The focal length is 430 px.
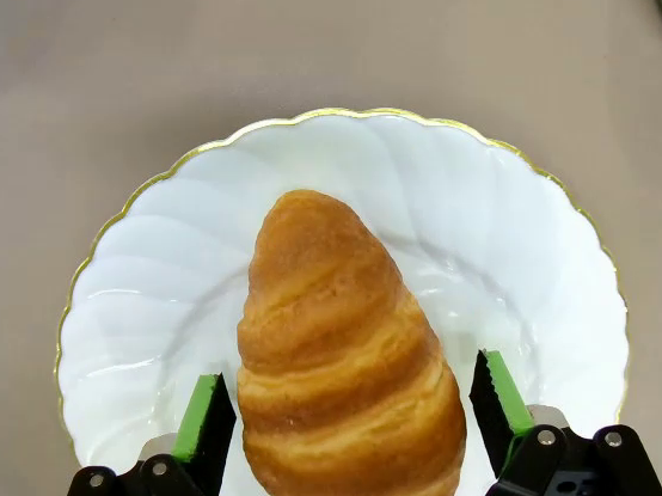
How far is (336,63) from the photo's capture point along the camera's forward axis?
0.427ft

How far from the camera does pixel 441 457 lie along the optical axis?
109mm

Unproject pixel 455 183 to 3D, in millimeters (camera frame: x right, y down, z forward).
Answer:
(38, -20, 127)

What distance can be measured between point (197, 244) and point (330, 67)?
70mm

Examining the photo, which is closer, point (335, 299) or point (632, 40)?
point (335, 299)

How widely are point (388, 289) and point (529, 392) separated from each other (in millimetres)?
84

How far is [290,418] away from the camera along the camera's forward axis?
108mm

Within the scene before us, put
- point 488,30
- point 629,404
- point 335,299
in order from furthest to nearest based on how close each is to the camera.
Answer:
point 629,404
point 488,30
point 335,299

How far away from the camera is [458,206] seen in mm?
130

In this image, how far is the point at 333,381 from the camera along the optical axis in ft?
0.350

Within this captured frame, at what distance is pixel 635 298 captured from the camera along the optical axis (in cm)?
15.5

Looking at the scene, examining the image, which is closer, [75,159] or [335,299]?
[335,299]

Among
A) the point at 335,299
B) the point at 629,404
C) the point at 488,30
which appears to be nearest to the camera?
the point at 335,299

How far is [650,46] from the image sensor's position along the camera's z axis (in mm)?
133

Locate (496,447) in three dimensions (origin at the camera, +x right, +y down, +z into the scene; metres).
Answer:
(0.046, 0.055, 0.105)

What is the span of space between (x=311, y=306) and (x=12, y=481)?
0.202m

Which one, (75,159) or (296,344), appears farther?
(75,159)

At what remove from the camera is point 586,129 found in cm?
13.9

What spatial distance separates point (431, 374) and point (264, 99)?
0.097m

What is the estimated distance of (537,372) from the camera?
14.7cm

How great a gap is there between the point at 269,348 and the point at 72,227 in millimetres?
86

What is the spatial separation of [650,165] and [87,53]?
0.220m

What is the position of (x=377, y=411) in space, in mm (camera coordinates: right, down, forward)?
(12, 42, 106)
